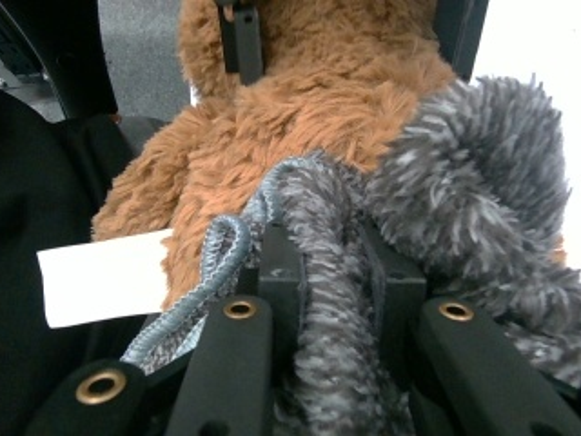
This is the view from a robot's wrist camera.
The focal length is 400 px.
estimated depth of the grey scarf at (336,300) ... 0.08 m
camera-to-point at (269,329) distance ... 0.07 m
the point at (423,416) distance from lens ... 0.07 m
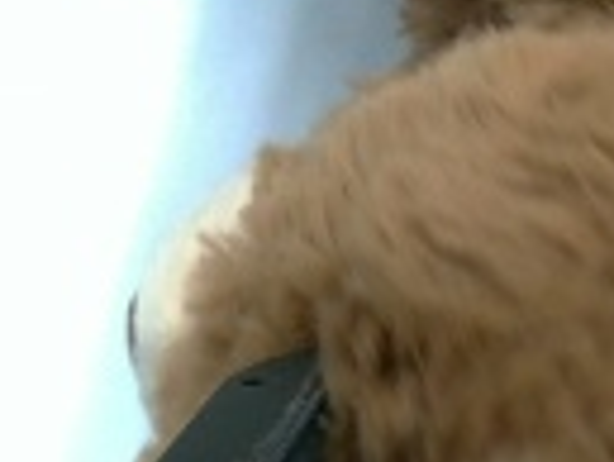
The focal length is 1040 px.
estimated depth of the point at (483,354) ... 0.09 m
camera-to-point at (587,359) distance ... 0.09 m
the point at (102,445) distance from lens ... 0.23 m
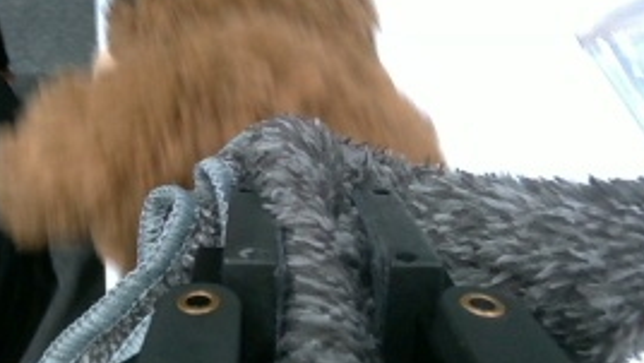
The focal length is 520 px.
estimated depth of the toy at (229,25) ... 0.18 m
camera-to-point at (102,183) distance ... 0.15 m
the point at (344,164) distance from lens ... 0.13 m
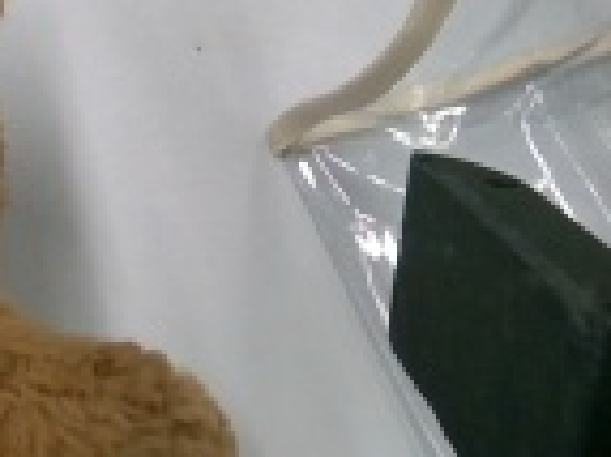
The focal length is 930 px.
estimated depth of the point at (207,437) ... 0.21 m
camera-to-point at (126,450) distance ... 0.19 m
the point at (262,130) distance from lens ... 0.35 m
